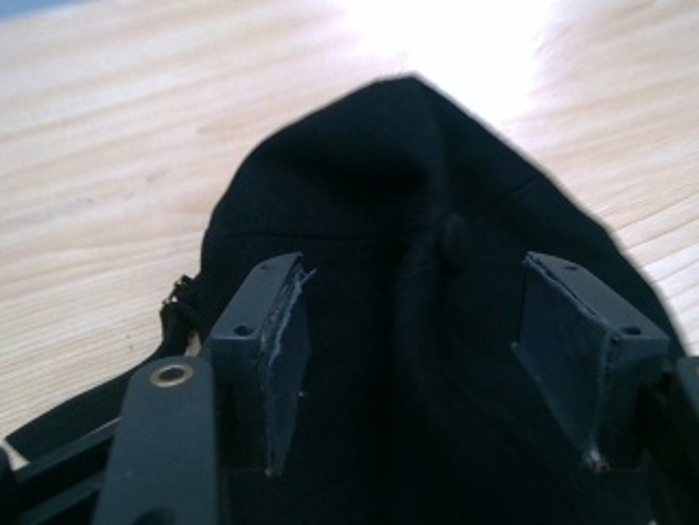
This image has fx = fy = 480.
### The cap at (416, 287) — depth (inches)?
about 7.6 in

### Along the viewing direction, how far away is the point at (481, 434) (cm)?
about 16.0 cm

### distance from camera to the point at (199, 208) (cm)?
about 24.6 cm

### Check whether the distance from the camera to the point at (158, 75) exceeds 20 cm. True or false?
true

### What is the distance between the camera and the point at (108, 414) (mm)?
about 184 mm

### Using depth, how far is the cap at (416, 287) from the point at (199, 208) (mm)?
about 123 mm

